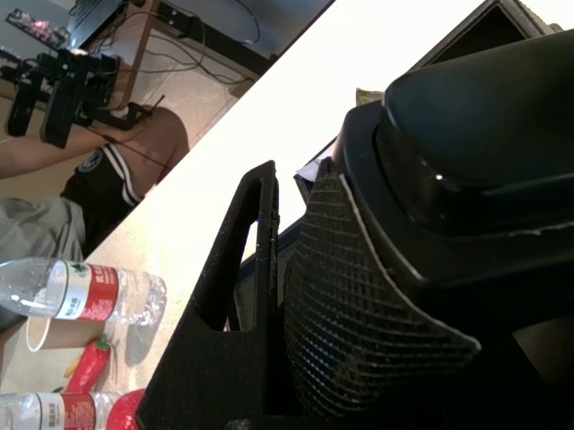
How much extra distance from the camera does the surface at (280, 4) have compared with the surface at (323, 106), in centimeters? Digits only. 139.3
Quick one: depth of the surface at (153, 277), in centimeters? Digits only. 59.8
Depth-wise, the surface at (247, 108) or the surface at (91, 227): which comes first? surface at (247, 108)
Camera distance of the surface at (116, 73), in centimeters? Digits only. 107.6
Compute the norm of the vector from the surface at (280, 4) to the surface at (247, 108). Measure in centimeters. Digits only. 147.3
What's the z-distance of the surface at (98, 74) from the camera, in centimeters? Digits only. 106.4
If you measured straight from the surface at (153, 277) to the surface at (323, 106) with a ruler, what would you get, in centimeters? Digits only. 30.3
